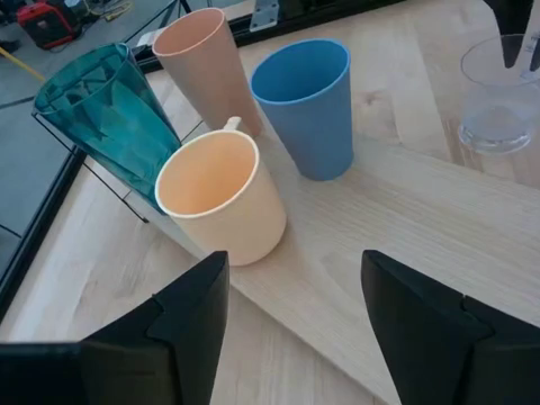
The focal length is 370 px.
### If this photo were mirrored left-to-right, would the orange cup at pixel (195, 71) then appear to the left of the blue cup at pixel (299, 79)?
no

### True or false: from the camera, it is false that the orange cup at pixel (195, 71) is left of the blue cup at pixel (299, 79)?
false

